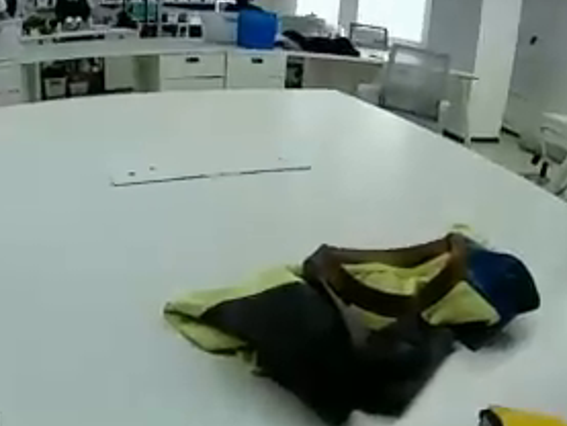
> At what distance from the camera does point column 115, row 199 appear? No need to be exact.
50 cm
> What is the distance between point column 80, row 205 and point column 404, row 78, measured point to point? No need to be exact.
279 cm
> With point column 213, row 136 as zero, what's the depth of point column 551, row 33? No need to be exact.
309 cm
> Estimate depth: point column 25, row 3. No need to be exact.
461 cm
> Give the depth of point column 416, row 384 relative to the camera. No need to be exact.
28 cm
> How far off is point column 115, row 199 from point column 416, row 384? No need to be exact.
40 cm
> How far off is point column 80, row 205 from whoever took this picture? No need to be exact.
48 cm
